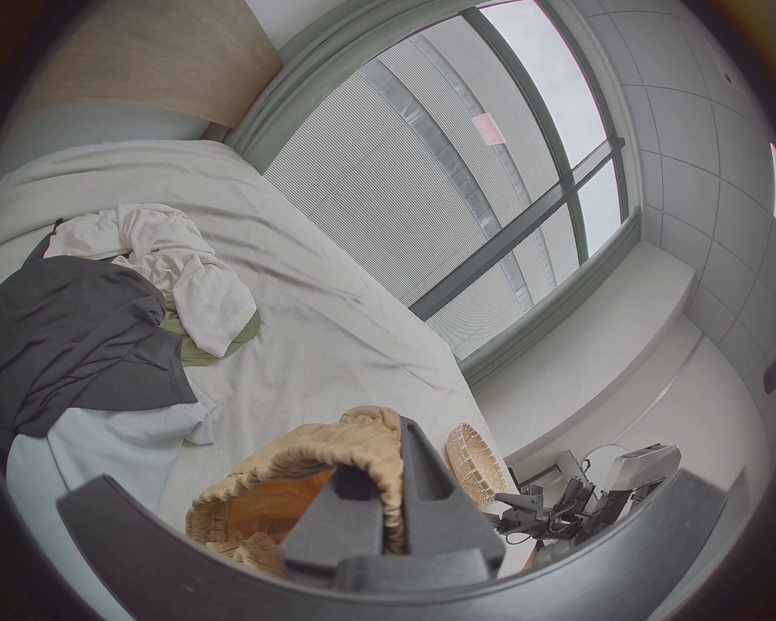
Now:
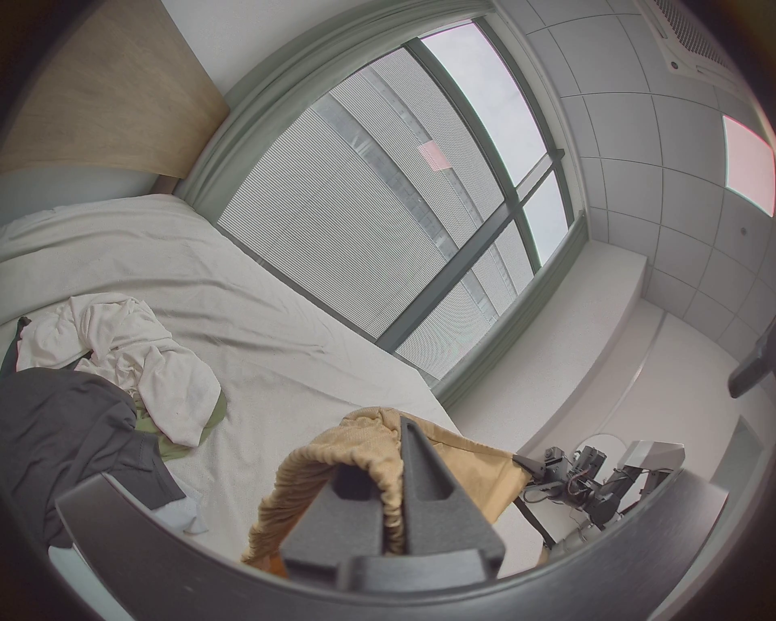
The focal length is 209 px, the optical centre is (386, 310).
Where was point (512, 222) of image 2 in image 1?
[563, 206]
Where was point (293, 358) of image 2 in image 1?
[329, 301]
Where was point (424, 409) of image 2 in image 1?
[449, 378]
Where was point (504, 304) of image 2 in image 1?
[541, 292]
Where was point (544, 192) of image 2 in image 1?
[600, 180]
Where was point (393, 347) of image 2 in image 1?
[425, 316]
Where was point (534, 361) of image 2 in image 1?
[562, 357]
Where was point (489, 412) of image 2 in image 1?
[509, 400]
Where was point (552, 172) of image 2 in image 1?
[610, 161]
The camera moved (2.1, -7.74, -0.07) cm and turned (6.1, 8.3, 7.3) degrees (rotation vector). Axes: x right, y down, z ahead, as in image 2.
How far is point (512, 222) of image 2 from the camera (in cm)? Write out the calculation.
In image 1: (563, 206)
Lens distortion: too large to triangulate
Depth by eye: about 147.1 cm
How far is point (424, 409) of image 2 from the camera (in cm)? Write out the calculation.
In image 1: (449, 378)
Lens distortion: small
With the camera's turn undone = (449, 378) rotated by (-6.1, -8.3, -7.3) degrees = (428, 394)
Shift in y = 394 - 409 = -15 px
Pixels from centre = 394 - 310 = 84 px
Depth = (focal length * move down - pixels from centre * move ahead) / shift = (209 * (-7.74) - 84 * (-0.07)) / (-15) = (-1617.66 - (-5.88)) / (-15) = -1611.78 / (-15) = 107.5 cm
